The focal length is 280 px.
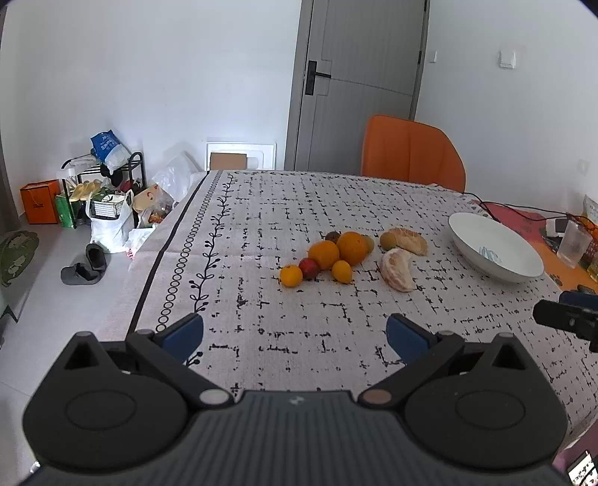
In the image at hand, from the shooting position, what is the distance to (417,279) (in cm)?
34.7

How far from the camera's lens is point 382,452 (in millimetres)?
41

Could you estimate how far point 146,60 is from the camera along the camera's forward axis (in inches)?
51.19

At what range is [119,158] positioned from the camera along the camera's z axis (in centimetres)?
147.3

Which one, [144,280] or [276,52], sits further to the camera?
[276,52]

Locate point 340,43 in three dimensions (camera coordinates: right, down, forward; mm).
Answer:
(281, -1322, 1407)

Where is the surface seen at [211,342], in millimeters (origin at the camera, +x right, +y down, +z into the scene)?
(-77, 83, 232)

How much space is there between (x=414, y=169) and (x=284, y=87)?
1.079 metres

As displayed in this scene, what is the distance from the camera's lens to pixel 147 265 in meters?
0.305

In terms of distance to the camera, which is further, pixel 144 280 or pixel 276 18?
pixel 276 18

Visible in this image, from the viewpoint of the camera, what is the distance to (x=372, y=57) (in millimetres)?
1470

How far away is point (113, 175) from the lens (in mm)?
1535

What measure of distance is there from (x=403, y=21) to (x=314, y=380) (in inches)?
83.61

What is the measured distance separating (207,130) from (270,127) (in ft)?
1.366

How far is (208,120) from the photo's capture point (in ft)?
5.306

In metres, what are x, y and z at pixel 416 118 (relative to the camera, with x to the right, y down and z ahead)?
(0.855, -0.940, 1.704)

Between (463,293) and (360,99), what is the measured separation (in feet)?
5.578

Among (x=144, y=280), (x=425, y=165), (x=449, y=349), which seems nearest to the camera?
(x=449, y=349)

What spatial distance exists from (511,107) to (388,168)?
766 mm

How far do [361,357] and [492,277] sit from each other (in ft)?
0.954

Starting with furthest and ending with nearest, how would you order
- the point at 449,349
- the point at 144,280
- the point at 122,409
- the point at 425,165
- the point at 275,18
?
the point at 275,18 → the point at 425,165 → the point at 144,280 → the point at 449,349 → the point at 122,409

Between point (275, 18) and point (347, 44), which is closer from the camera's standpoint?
point (275, 18)

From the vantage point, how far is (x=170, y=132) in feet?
5.314
